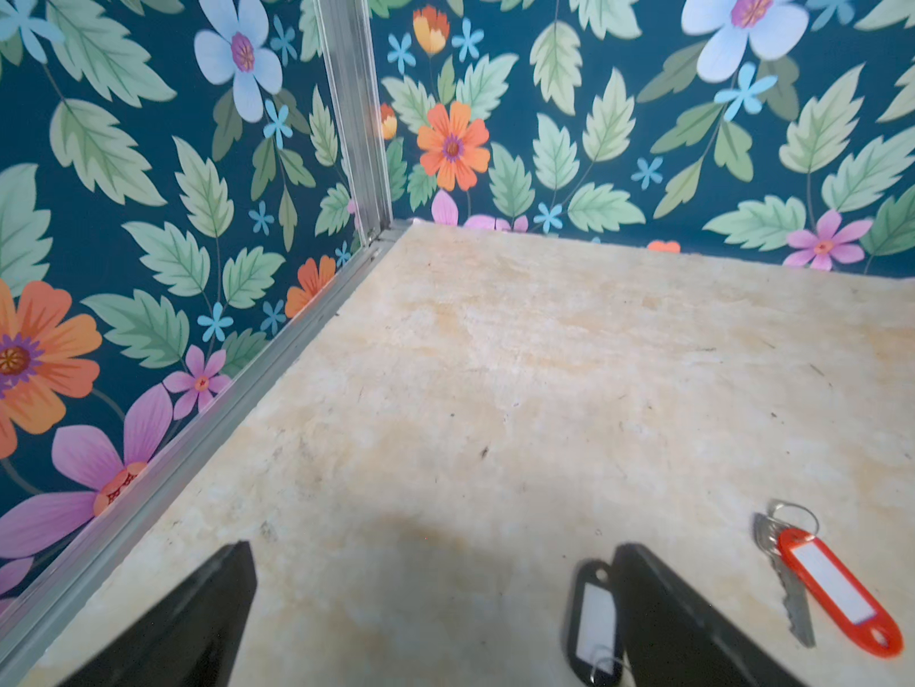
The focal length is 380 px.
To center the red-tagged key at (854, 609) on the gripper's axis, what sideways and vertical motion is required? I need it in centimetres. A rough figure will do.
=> right 18; down 9
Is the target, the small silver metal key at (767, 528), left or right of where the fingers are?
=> right
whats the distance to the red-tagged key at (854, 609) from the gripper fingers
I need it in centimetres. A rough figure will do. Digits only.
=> 20
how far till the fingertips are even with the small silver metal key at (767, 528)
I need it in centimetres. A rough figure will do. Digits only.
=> 7
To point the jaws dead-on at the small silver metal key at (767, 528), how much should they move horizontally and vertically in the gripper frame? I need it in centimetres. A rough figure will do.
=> right 17; down 8
